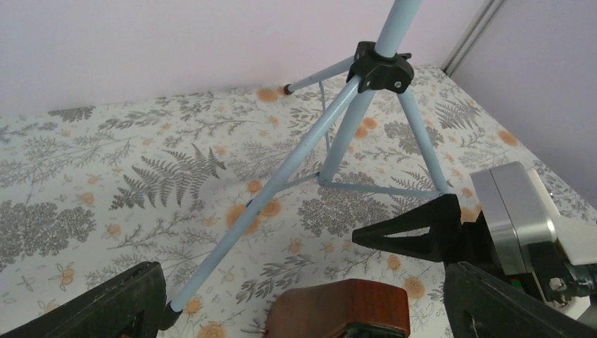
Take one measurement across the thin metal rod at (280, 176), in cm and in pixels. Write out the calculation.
Physical size: about 28.2 cm
Opposite edges: (173, 310), (360, 78)
Size in the image = sqrt((360 - 173)^2 + (310 - 78)^2) = 298 px
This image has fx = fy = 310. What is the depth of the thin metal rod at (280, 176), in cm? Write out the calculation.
Distance from the camera = focal length * physical size / size in the image = 310 * 28.2 / 298 = 29.3 cm
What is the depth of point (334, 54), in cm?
61.1
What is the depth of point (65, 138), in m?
0.42
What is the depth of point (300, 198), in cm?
44.7
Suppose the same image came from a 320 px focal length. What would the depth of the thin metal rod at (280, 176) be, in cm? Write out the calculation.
Distance from the camera = focal length * physical size / size in the image = 320 * 28.2 / 298 = 30.3 cm
